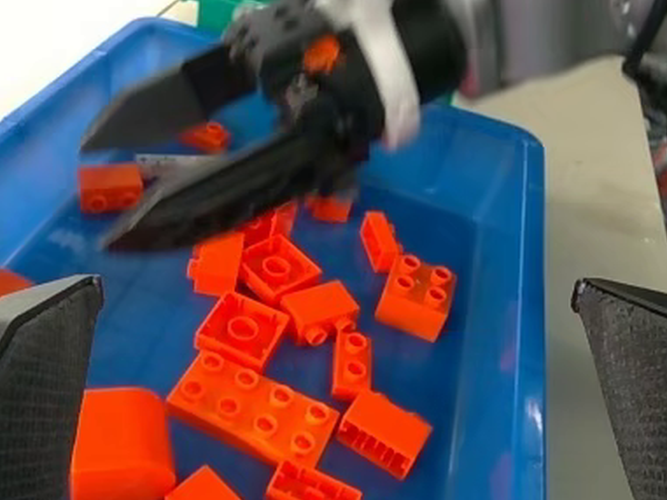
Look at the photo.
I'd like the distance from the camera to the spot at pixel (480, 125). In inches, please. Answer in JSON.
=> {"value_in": 14.2}
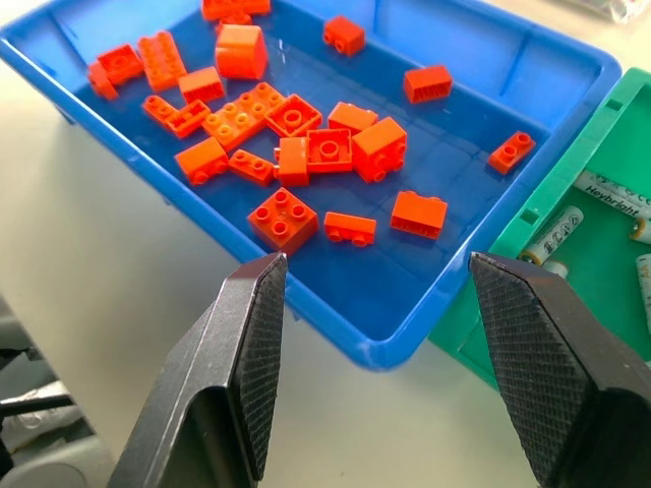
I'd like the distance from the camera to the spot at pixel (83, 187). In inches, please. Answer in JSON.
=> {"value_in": 11.0}
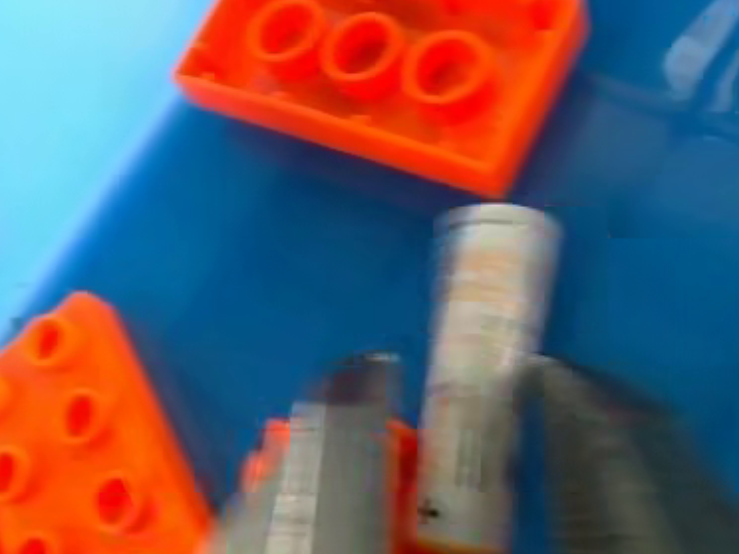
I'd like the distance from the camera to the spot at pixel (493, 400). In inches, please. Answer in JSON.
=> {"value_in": 3.9}
